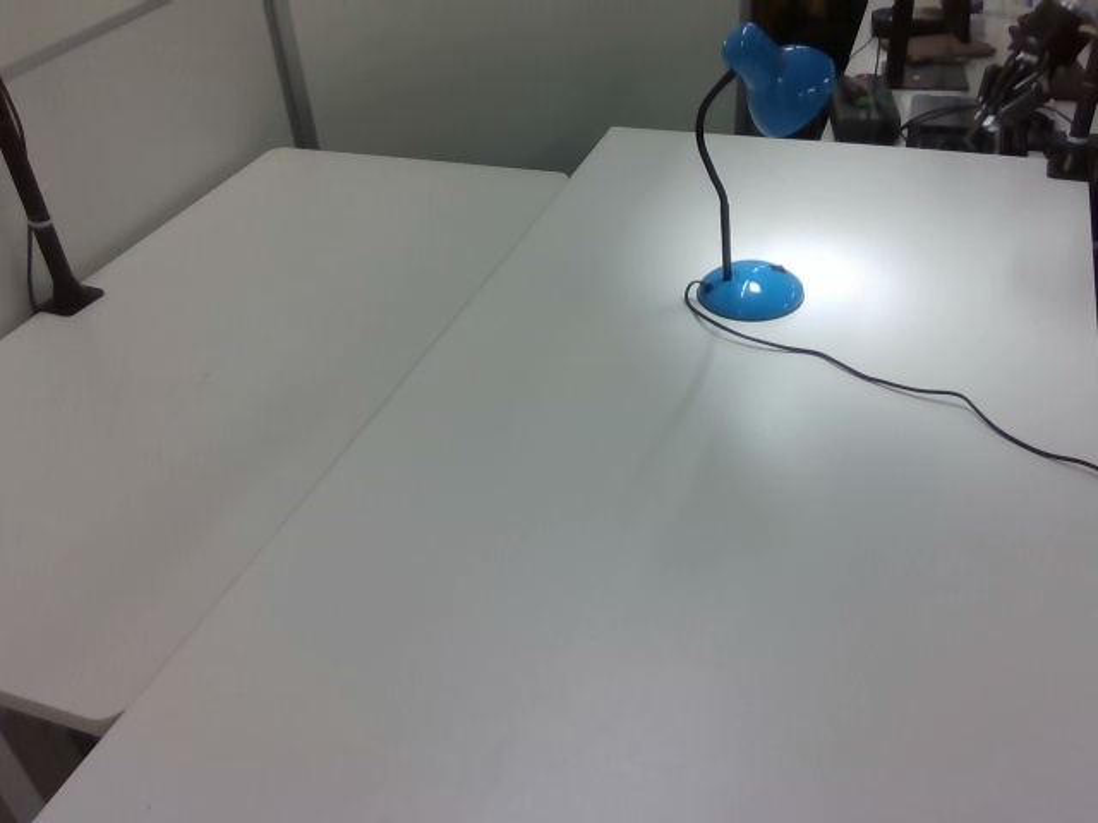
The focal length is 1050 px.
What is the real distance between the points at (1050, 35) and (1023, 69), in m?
0.046
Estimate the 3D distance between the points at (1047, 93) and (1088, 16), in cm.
9.9
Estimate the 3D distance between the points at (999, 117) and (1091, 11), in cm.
14.6
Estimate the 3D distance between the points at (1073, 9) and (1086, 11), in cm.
1.5
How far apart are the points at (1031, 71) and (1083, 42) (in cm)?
6.3
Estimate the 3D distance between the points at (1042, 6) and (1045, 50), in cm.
5.3
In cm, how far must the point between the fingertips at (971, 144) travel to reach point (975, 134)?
1.7
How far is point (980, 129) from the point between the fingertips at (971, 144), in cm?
2.2
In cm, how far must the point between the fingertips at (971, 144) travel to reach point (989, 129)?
2.9
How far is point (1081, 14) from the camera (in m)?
1.222
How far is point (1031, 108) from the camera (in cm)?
125.0
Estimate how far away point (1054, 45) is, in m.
1.231
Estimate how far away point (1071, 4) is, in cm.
122.3
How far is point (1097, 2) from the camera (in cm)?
120.5
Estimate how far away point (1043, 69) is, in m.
1.237
